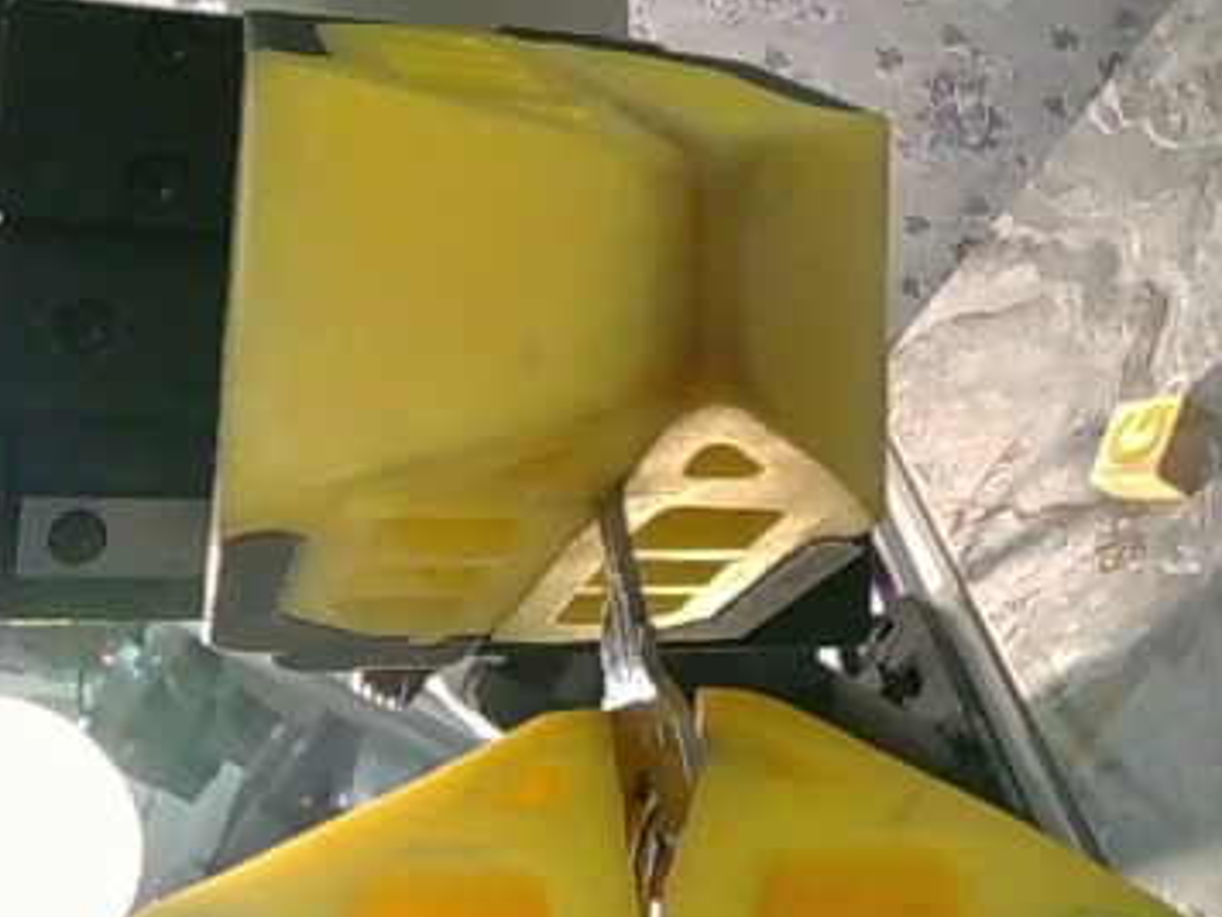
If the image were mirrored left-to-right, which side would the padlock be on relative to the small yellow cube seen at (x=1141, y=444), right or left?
right
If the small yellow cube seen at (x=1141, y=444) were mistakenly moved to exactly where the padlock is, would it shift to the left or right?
left
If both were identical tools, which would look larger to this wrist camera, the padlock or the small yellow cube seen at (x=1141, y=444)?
the padlock
